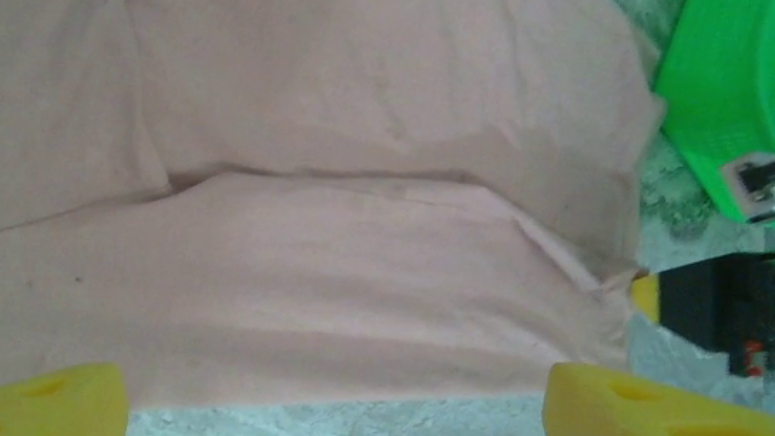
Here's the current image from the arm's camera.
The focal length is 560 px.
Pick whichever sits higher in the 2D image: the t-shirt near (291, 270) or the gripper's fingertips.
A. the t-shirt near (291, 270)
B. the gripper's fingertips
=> A
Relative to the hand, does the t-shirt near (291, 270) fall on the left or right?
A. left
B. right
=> A
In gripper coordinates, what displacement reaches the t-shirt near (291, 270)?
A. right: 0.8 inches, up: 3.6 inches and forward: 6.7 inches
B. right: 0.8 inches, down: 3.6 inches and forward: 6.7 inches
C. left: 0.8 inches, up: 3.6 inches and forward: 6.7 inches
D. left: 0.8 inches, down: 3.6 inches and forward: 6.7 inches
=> D
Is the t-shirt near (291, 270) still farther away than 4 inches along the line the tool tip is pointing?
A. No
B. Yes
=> B
